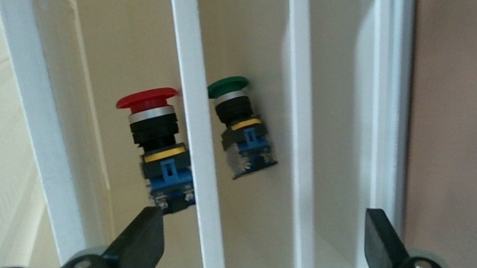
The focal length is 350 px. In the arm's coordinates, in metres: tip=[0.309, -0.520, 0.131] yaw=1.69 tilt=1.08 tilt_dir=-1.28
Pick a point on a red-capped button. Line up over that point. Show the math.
Red-capped button: at (152, 138)
Where the gripper would land: (451, 164)
Gap right in the picture ~ -0.097 m
Gap up in the picture ~ 0.021 m
Picture right, in the arm's axes = (cos(yaw), sin(yaw)) = (cos(1.69), sin(1.69)) = (-0.119, 0.993)
Picture up, in the arm's axes = (-sin(yaw), cos(yaw)) = (-0.993, -0.119)
Move = gap right * picture right + gap up * picture up = -0.097 * (-0.119, 0.993) + 0.021 * (-0.993, -0.119) = (-0.009, -0.099) m
Target = tip + move = (0.309, -0.520) + (-0.009, -0.099) = (0.300, -0.619) m
Length of the move = sqrt((-0.009)**2 + (-0.099)**2) = 0.099 m
Lined up to begin with (within 0.02 m)? 0.099 >= 0.02, so no
